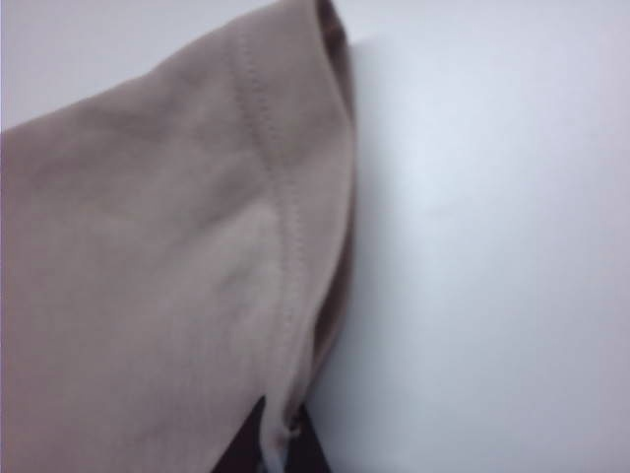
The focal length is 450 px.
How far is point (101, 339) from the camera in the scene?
0.468 feet

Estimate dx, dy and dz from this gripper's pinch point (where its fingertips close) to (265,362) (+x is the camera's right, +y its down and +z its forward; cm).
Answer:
(-0.6, -0.3, 2.6)

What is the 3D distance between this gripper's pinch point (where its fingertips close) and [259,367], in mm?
28

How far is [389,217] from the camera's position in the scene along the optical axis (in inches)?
4.45

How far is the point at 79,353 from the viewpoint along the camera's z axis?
145 millimetres

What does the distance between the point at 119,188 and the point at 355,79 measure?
86 mm

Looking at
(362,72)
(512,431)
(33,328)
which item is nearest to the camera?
(512,431)

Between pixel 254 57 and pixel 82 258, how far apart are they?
0.088 meters

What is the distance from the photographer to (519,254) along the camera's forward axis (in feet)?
0.331

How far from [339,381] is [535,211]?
0.200 feet

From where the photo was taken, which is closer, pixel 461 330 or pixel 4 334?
pixel 461 330

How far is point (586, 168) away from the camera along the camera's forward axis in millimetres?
98

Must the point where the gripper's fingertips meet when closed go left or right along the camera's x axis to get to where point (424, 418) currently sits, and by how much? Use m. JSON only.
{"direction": "right", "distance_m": 0.033}

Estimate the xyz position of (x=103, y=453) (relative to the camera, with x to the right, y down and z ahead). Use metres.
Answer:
(-0.066, 0.066, 0.136)

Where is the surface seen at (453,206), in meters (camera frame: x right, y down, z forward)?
(0.032, -0.007, 0.107)

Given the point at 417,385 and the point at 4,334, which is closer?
the point at 417,385

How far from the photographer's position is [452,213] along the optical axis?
0.107 m

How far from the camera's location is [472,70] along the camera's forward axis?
110 mm

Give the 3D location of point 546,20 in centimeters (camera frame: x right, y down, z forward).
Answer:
(5.4, -5.1, 10.7)

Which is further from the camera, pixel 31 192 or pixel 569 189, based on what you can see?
pixel 31 192

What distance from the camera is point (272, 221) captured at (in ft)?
0.424

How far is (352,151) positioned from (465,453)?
0.259 feet

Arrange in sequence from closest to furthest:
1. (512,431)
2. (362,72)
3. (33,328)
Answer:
(512,431) → (362,72) → (33,328)

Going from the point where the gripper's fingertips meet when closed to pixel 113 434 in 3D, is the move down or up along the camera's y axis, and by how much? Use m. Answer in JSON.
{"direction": "down", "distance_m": 0.023}

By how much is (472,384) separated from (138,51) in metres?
0.140

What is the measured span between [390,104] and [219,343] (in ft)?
0.266

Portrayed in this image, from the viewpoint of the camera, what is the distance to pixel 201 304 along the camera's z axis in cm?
13.3
